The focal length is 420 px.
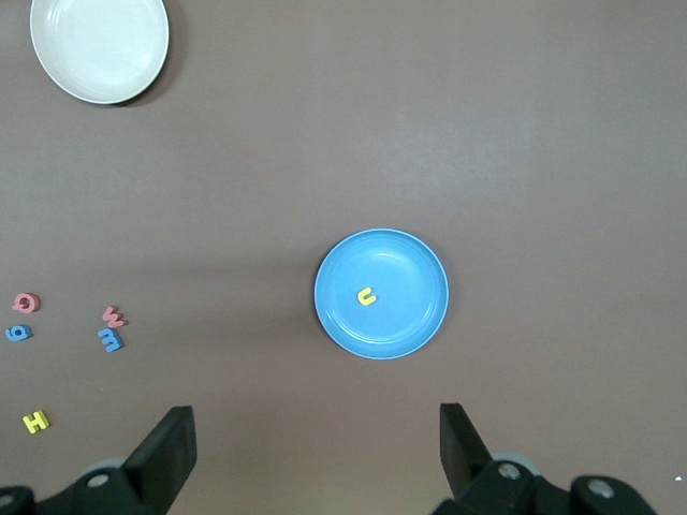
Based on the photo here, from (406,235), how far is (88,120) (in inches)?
19.99

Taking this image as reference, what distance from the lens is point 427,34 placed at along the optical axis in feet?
1.921

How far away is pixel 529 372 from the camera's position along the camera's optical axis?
0.645 m

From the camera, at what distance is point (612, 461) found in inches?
25.96

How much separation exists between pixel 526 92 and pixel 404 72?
177 millimetres

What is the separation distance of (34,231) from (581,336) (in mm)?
867

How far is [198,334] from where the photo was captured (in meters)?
0.661

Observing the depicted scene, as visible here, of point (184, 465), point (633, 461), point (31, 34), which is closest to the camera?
point (184, 465)

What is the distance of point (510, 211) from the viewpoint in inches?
24.15

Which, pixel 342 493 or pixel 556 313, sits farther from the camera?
pixel 342 493

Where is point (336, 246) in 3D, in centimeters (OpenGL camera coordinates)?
(-1.4, 1.9, -61.0)

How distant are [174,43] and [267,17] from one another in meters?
0.142

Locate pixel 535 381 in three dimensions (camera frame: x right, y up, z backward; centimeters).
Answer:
(29.6, -19.2, -64.6)

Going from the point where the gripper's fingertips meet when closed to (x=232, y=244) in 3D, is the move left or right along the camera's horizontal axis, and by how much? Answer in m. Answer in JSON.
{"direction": "left", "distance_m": 0.164}

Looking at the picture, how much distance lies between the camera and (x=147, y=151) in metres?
0.625

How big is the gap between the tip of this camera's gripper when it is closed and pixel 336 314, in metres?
0.473

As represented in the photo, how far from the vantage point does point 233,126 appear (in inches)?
24.20

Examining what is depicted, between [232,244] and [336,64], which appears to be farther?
[232,244]

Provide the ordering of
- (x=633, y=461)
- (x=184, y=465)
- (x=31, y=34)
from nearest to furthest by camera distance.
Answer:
1. (x=184, y=465)
2. (x=31, y=34)
3. (x=633, y=461)

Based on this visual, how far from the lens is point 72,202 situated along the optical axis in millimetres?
639

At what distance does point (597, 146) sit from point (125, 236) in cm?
72.1

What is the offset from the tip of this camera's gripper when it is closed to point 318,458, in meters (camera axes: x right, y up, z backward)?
(-0.035, -0.269, -0.518)

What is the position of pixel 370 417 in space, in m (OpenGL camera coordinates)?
(0.040, -0.256, -0.667)

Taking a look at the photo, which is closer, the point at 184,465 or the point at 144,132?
the point at 184,465

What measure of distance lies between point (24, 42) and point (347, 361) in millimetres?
679

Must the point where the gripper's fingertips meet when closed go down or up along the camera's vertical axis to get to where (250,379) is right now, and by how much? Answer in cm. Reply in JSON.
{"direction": "down", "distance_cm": 13.4}

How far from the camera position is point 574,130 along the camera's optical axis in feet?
1.948
